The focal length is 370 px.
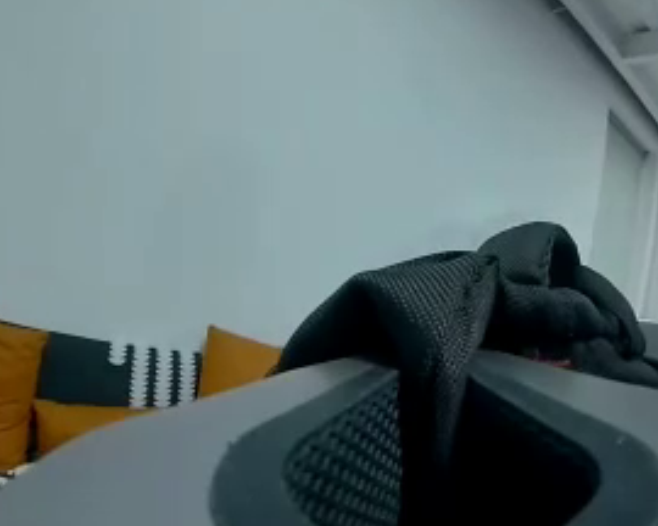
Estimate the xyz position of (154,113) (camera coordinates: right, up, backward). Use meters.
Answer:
(-0.513, 0.395, -0.993)

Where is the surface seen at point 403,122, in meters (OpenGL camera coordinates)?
(0.272, 0.536, -1.326)

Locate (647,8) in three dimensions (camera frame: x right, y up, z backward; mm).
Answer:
(1908, 1515, -1330)

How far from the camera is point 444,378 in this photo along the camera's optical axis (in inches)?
3.84

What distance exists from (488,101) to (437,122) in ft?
1.168

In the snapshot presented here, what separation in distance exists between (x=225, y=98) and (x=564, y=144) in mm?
1893

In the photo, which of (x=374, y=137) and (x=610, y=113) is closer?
(x=374, y=137)

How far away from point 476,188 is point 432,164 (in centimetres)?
29.4

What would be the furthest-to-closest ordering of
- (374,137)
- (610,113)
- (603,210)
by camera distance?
(603,210)
(610,113)
(374,137)

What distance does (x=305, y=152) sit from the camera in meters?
1.202

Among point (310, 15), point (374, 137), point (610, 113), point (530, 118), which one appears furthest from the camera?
point (610, 113)

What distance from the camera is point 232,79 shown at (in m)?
1.051

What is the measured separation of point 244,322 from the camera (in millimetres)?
1246

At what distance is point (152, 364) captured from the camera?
1.123m

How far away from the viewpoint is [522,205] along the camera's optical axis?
1.728 meters

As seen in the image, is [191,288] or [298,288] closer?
[191,288]

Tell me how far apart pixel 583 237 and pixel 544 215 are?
540 mm

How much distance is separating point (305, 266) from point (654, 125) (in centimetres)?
363.0

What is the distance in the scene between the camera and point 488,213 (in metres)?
1.625

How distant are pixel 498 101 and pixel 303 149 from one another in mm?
1025

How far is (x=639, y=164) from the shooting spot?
274.8 cm

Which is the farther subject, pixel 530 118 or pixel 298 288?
pixel 530 118

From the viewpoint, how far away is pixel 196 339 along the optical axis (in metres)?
1.192
